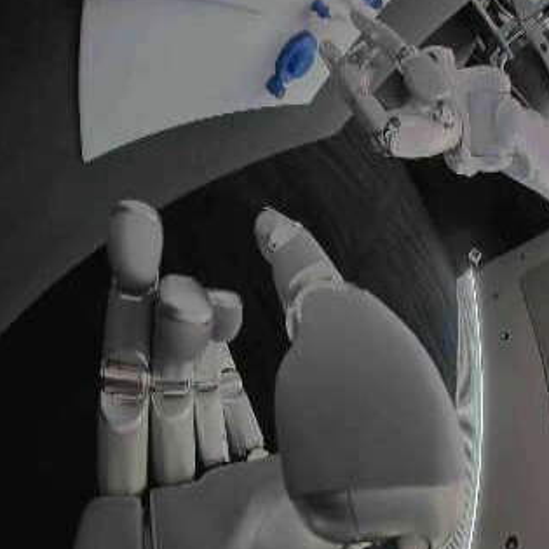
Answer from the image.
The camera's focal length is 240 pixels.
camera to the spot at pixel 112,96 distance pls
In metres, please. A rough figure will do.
Depth: 0.14 m.
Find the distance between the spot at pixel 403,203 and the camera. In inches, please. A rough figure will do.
I'd estimate 88 in.
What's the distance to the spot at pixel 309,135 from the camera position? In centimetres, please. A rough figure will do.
It's 66 cm away.
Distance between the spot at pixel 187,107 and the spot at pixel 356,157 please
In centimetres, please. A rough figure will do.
I'd say 203 cm.
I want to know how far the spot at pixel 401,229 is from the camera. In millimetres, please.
The spot at pixel 401,229 sits about 2030 mm away.
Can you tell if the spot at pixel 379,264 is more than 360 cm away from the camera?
Nope.
